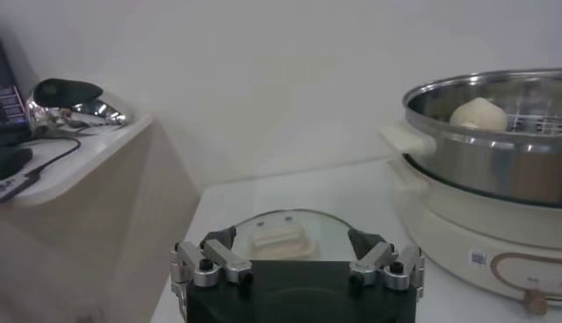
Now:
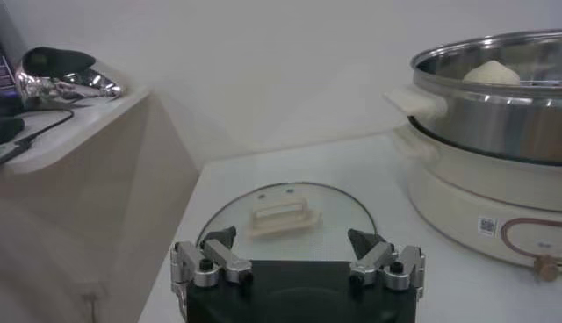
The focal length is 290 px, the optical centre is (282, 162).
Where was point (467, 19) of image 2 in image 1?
[457, 53]
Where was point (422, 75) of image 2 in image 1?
[413, 114]
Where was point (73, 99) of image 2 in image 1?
[79, 128]
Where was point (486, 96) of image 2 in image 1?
[472, 139]
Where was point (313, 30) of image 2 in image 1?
[310, 62]
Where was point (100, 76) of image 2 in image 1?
[106, 106]
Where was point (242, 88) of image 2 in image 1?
[243, 116]
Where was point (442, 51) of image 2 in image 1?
[431, 87]
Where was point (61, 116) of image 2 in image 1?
[69, 146]
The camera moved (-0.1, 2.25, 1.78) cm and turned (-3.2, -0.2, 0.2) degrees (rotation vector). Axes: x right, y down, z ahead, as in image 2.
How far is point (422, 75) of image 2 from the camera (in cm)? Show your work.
Same point in image 1: (413, 114)
Lens distortion: small
With the camera's turn undone = (413, 114) rotated by (3.2, 0.2, -0.2) degrees = (415, 97)
Disparity in y = 97 - 75 = 22 px
Pixels from centre = 97 - 162 = -65 px
Depth = (focal length · move down - pixels from centre · move ahead) / disparity = (290 · 2.25 - (-65) · 1.78) / 22 = (652.5 - (-115.7)) / 22 = 768.2 / 22 = 34.9 cm
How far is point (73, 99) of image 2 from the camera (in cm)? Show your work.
Same point in image 1: (79, 128)
Lens distortion: small
With the camera's turn undone = (79, 128) rotated by (3.2, 0.2, -0.2) degrees = (79, 112)
Disparity in y = 112 - 99 = 13 px
Pixels from centre = 112 - 162 = -50 px
Depth = (focal length · move down - pixels from centre · move ahead) / disparity = (290 · 2.25 - (-50) · 1.78) / 13 = (652.5 - (-89)) / 13 = 741.5 / 13 = 57.0 cm
